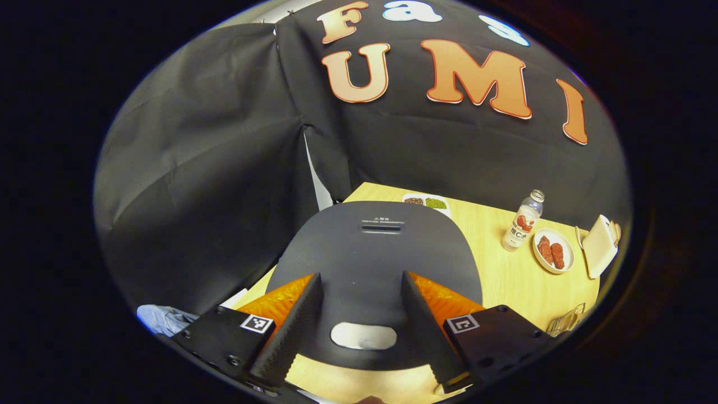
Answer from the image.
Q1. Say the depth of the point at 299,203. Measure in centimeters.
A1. 98.9 centimeters

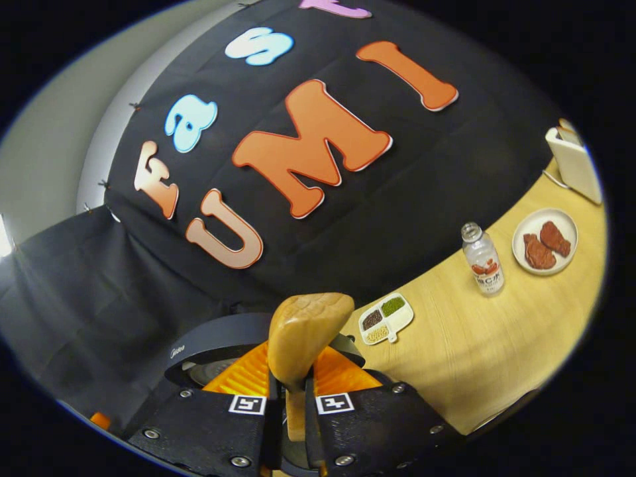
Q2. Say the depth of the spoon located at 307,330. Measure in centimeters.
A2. 8.0 centimeters

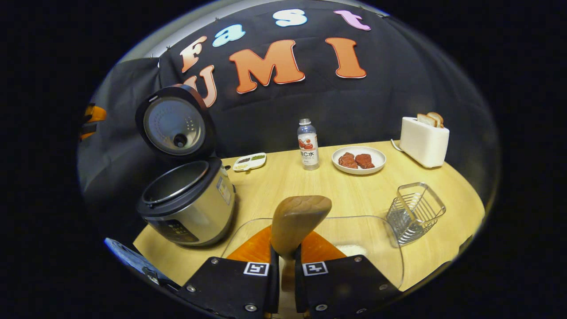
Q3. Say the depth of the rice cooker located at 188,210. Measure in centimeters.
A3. 18.8 centimeters

